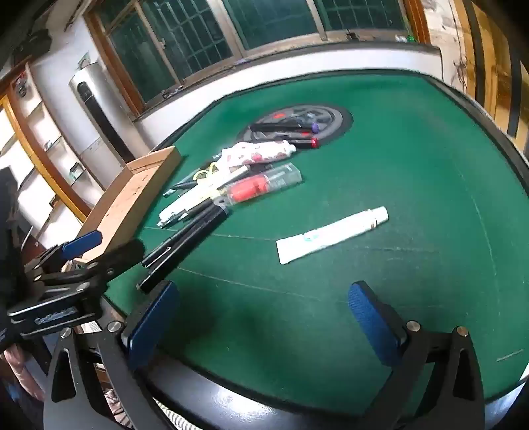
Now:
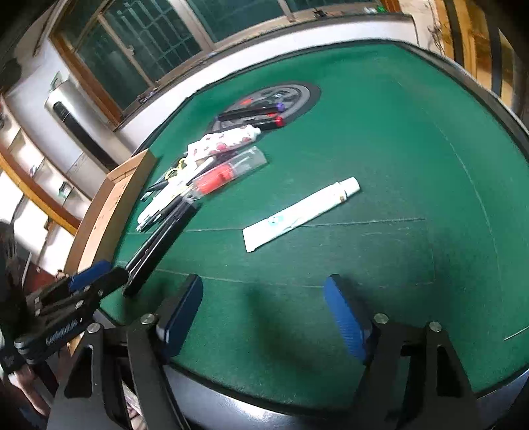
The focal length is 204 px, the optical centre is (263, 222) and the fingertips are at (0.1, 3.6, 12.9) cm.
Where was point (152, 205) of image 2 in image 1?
[177, 203]
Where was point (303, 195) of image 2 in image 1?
[336, 217]
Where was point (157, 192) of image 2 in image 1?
[183, 191]
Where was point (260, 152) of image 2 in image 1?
[296, 170]
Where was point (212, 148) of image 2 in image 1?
[247, 158]
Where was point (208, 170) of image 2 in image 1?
[242, 178]
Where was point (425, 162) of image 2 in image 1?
[443, 200]
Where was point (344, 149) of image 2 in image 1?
[373, 179]
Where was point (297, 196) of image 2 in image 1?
[330, 217]
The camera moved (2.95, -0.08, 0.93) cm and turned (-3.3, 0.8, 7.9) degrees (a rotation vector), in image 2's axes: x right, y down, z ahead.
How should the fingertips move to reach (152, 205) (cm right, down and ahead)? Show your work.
Match in image 1: (177, 203)
Lens distortion: too large to triangulate
Depth by eye ≈ 26.2 cm
Right of the camera ≈ -16.0 cm
Down from the camera ≈ -2.5 cm
Offset = (right, down, depth) - fingertips = (-16.0, -2.5, 26.2) - (0.1, 3.6, 12.9) = (-16.1, -6.1, 13.3) cm
Would the fingertips close on that exact spot? no
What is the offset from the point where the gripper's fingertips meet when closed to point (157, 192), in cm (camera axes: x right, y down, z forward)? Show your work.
Match in image 1: (183, 191)
Lens distortion: too large to triangulate
Depth by eye ≈ 28.4 cm
Right of the camera ≈ -16.5 cm
Down from the camera ≈ -4.8 cm
Offset = (right, down, depth) - fingertips = (-16.5, -4.8, 28.4) - (0.1, 3.6, 12.9) = (-16.6, -8.4, 15.5) cm
Would the fingertips close on that exact spot? no
